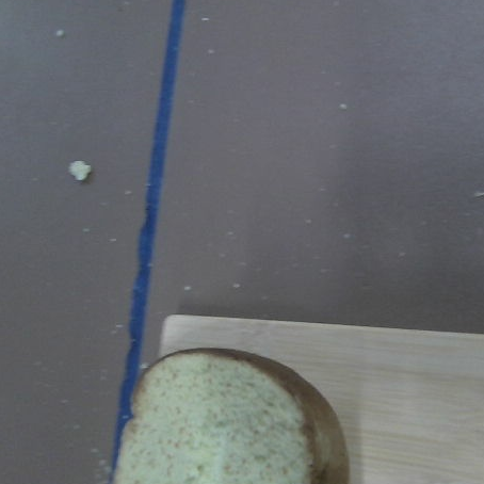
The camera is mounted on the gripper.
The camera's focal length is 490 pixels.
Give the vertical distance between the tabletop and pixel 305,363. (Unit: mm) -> 16
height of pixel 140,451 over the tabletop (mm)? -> 62
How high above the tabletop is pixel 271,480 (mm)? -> 65
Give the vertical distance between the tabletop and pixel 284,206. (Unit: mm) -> 0
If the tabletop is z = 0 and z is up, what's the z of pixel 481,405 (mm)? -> 17
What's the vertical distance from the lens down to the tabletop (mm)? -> 232
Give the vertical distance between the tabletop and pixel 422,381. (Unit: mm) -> 17
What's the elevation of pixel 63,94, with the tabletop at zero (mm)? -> 0
